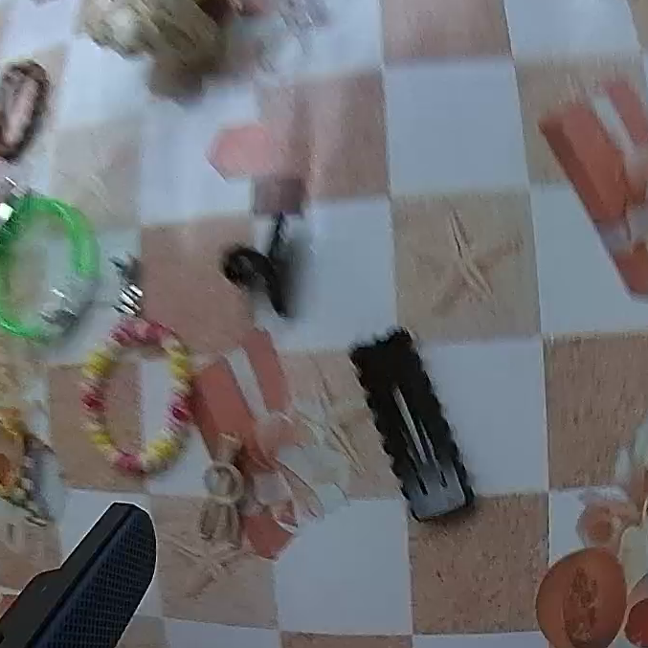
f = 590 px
1. the object near (414, 432) how wide
Give it in mm. Digits only.
29
2. Figure out the length of the object near (414, 432). Give it in mm. Digits only.
83
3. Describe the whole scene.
Several small accessories, including a bright green band and a beaded loop, are spread over a checkered surface printed with starfish and other pictures. A black item with wavy edges lies to the right of them, and a dark textured gripper finger reaches in from the lower left. The picture is somewhat blurry.
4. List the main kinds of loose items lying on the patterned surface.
Beaded bracelet, green ring-shaped band, hair clips, small accessories
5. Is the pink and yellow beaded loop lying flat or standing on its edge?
It is lying flat on the surface.
